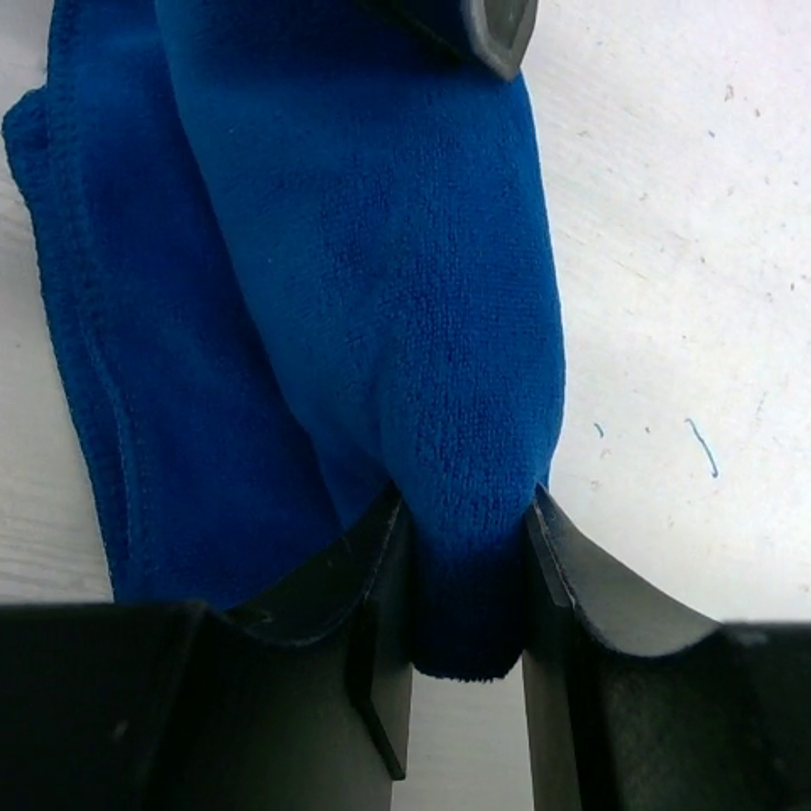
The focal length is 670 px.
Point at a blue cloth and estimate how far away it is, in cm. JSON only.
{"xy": [294, 245], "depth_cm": 13.5}
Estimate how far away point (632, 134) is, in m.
0.227
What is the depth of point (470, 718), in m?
0.191
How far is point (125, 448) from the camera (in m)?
0.149
